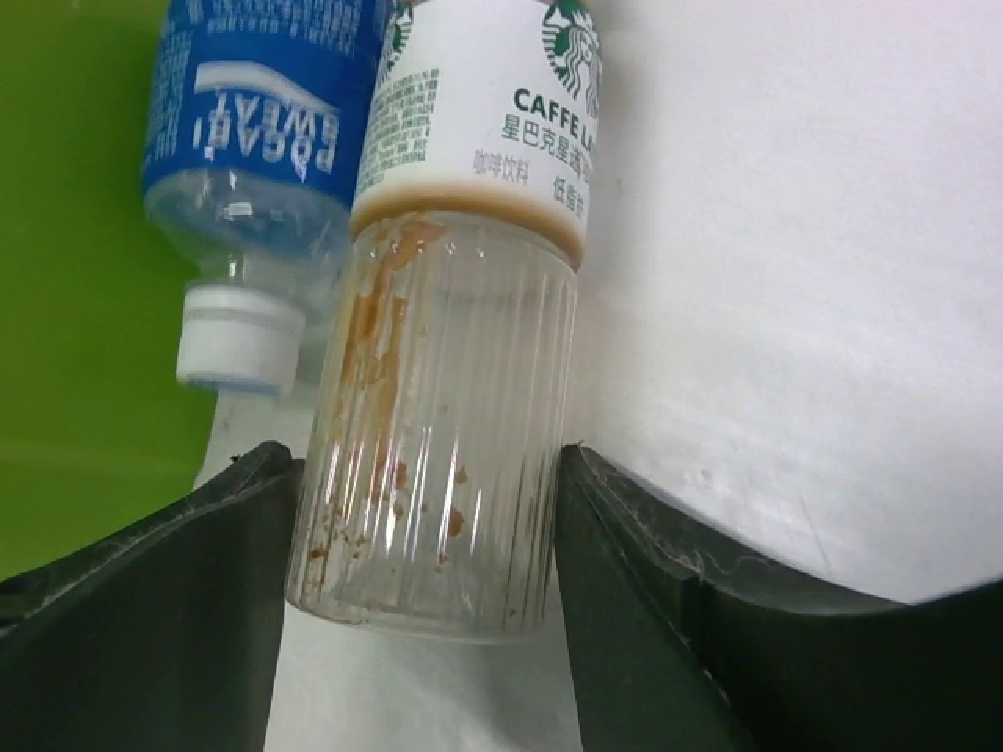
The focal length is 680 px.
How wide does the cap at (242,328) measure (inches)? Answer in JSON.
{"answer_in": 1.1}
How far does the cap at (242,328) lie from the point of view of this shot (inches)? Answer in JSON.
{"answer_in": 6.5}
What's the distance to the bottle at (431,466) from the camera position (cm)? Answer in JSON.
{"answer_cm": 11.5}
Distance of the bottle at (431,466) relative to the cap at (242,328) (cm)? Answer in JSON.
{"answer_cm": 7.3}
